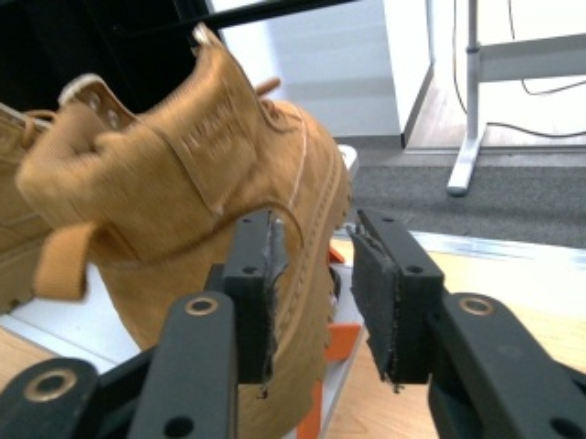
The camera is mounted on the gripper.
### What's the depth of the surface at 200,326 in this frame?
[1] 6.3cm
[2] 8.8cm
1

### In this picture, how far from the camera is the surface at 570,97?
[1] 1208.2cm
[2] 331.9cm
[3] 174.0cm
[4] 633.3cm
3

### I need to know if the surface at 222,138 is closer than 20cm to the camera.
[1] No
[2] Yes
2

### How do the surface at 213,180 and the surface at 438,110 compare, which is closer to the camera?
[1] the surface at 438,110
[2] the surface at 213,180
2

### which one closer to camera, the surface at 8,359 or the surface at 37,35?
[1] the surface at 37,35
[2] the surface at 8,359
2

### need distance the surface at 570,97 to the surface at 213,180
[1] 207.9cm
[2] 329.4cm
1

